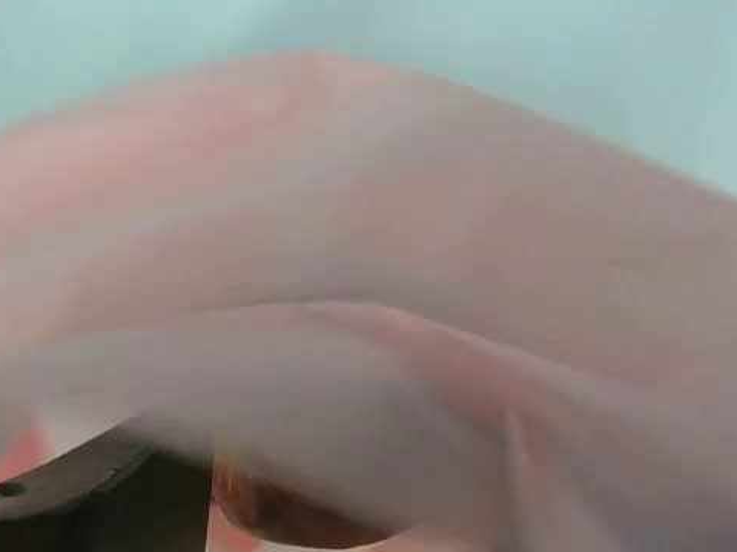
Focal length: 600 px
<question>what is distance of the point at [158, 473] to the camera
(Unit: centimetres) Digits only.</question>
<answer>8.6</answer>
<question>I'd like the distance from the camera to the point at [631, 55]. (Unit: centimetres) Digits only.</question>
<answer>36.8</answer>
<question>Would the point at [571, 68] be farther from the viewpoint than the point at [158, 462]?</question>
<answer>Yes</answer>
